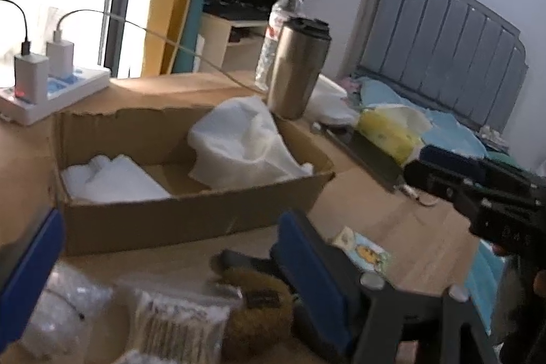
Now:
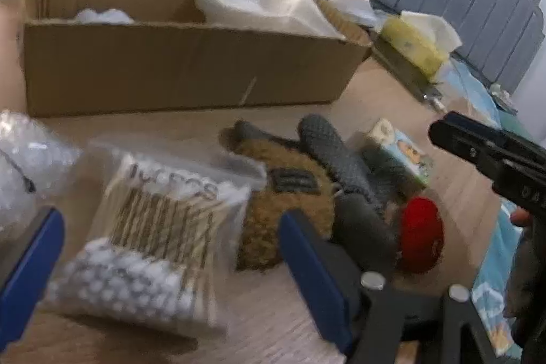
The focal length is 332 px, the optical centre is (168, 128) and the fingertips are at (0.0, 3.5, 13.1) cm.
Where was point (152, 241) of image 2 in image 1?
[165, 348]
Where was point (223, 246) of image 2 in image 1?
[211, 348]
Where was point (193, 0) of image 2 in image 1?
[186, 141]
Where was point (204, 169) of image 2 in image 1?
[197, 298]
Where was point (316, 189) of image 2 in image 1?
[278, 303]
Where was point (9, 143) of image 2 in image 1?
[64, 290]
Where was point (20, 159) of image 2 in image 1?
[73, 301]
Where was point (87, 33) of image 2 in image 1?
[110, 210]
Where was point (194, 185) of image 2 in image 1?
[190, 312]
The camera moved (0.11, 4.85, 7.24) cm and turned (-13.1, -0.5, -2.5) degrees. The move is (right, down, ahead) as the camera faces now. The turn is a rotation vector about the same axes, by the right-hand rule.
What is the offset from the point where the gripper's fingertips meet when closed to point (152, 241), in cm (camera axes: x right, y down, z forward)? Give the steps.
In image 1: (165, 348)
Lens distortion: too large to triangulate
Depth: about 11.6 cm
Right of the camera: about -0.6 cm
Down from the camera: about 4.1 cm
Offset = (right, down, depth) - fingertips = (-0.6, 4.1, 11.6) - (0.0, 3.5, 13.1) = (-0.6, 0.6, -1.5) cm
Between the fingers? yes
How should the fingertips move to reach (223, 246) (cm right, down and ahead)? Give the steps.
In image 1: (211, 348)
Lens distortion: too large to triangulate
Depth: about 12.3 cm
Right of the camera: about 2.2 cm
Down from the camera: about 4.6 cm
Offset = (right, down, depth) - fingertips = (2.2, 4.6, 12.3) - (0.0, 3.5, 13.1) = (2.2, 1.1, -0.8) cm
Between the fingers? maybe
